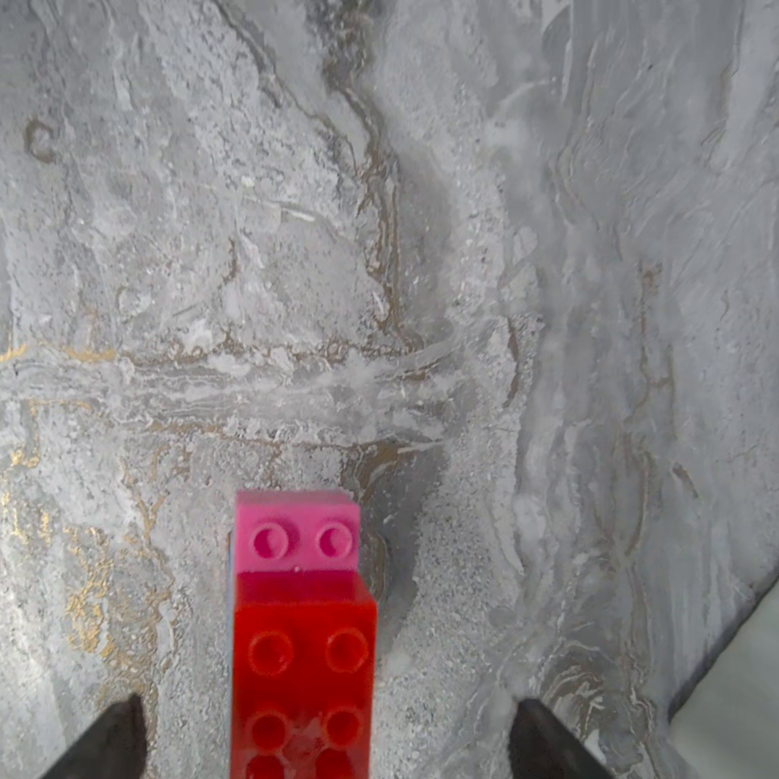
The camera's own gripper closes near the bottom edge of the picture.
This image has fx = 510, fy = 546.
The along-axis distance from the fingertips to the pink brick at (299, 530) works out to 41 mm.
